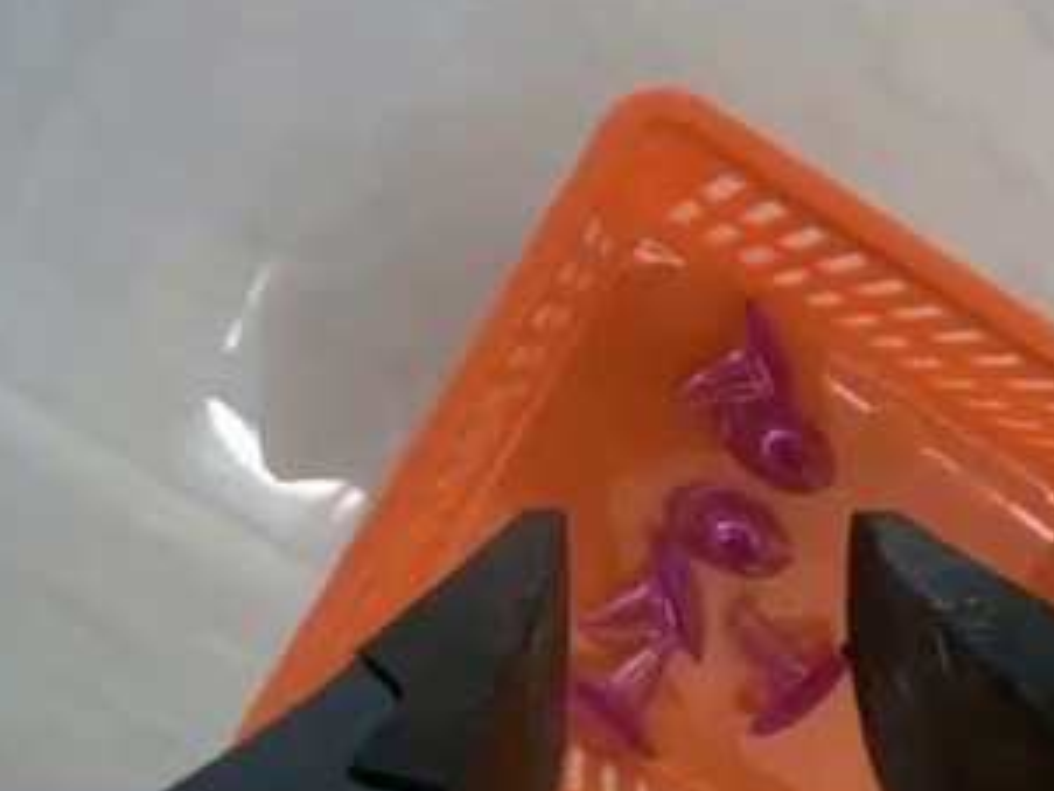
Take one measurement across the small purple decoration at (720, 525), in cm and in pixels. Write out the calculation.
True size ≈ 2.4 cm
Edge pixels: (671, 501), (787, 558)
Size in the image = √((787 - 671)² + (558 - 501)²) = 129 px
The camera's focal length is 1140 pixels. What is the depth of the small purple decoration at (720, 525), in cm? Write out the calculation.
Distance = focal length · true size / size in the image = 1140 · 2.4 / 129 = 21.2 cm
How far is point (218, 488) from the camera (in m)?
0.203
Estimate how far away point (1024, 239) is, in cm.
21.3
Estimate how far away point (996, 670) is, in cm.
7.5
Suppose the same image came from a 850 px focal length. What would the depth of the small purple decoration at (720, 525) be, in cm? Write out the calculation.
Distance = focal length · true size / size in the image = 850 · 2.4 / 129 = 15.8 cm
